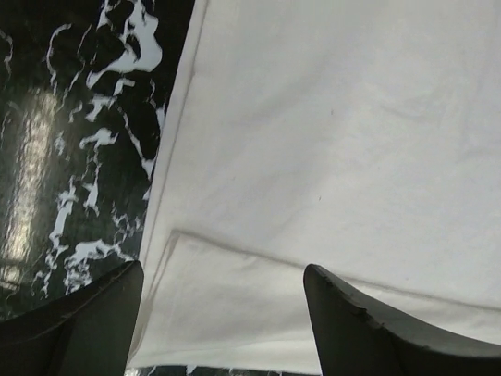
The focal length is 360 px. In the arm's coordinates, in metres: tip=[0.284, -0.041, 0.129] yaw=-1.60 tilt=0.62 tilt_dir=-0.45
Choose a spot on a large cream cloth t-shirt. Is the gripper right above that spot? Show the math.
Large cream cloth t-shirt: pixel (344, 138)
Spot straight below the gripper: (178, 204)
Gap right in the image ≈ 0.127 m
Gap up in the image ≈ 0.046 m
Image right, in the arm's axes = (cos(yaw), sin(yaw)) = (cos(-1.60), sin(-1.60)) = (-0.029, -1.000)
Image up, in the arm's axes = (-sin(yaw), cos(yaw)) = (1.000, -0.029)
Move = gap right * image right + gap up * image up = 0.127 * (-0.029, -1.000) + 0.046 * (1.000, -0.029) = (0.042, -0.128) m
New position = tip + move = (0.284, -0.041) + (0.042, -0.128) = (0.326, -0.169) m
Distance to move = sqrt(0.042^2 + (-0.128)^2) = 0.135 m
Lined up (within 0.02 m)? 0.135 >= 0.02, so no
